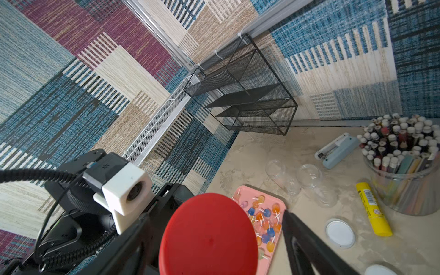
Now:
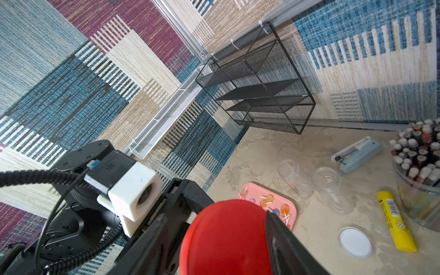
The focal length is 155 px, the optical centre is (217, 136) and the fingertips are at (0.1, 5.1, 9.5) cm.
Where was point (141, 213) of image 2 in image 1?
[131, 210]
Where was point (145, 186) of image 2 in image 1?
[135, 182]
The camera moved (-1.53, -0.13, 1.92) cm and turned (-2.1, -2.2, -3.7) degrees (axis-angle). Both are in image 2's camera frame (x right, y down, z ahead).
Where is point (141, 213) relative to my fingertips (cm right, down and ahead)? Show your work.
Same point in image 1: (131, 210)
Lens distortion: small, but non-square pixels can throw off triangulation
Depth ~ 13.0 cm
Right of the camera ~ -6.4 cm
Down from the camera ~ 6.1 cm
From the fingertips = (right, down, depth) - fingertips = (-6.4, 6.1, 13.0) - (0.1, 5.1, 9.5) = (-6.5, 1.0, 3.5) cm
If I closed now, would that point be between the fingertips? no
